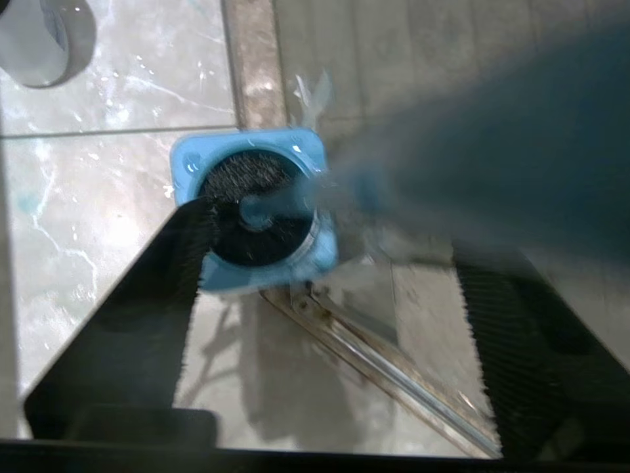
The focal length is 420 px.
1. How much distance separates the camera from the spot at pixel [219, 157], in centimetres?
26.5 centimetres.
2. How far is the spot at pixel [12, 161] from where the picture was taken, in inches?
15.0 inches.
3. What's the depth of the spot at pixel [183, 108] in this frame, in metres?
0.418 metres.
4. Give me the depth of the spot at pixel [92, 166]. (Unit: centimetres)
40.0 centimetres.
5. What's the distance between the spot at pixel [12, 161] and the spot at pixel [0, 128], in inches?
1.2 inches.
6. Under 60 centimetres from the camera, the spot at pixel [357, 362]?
Yes.
